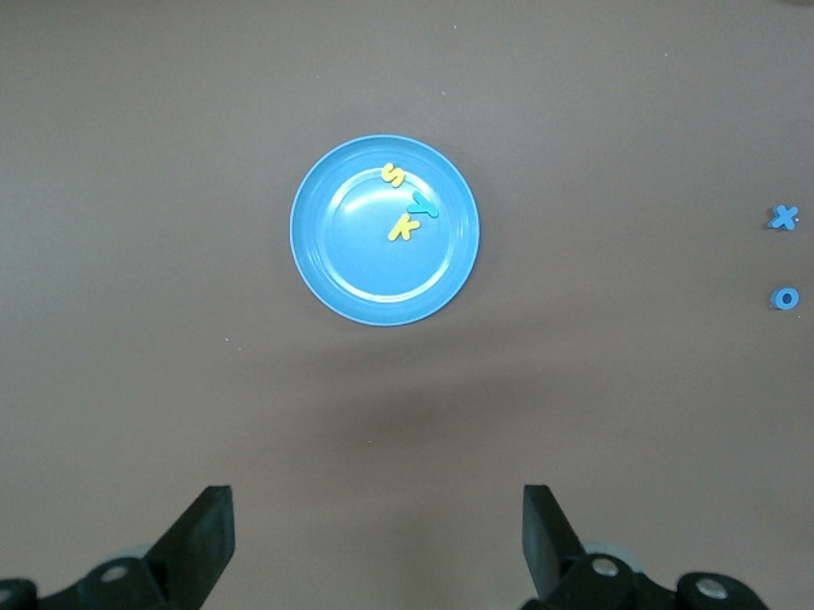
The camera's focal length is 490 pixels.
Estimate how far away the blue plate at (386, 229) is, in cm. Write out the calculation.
True size ≈ 19.6 cm
Edge pixels: (384, 135), (384, 324)
Apparent size = 324 - 135 = 189 px
Distance = focal length * true size / apparent size = 490 * 19.6 / 189 = 50.8 cm
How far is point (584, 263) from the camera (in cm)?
53.7
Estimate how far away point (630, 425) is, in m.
0.57
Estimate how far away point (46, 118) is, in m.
0.52
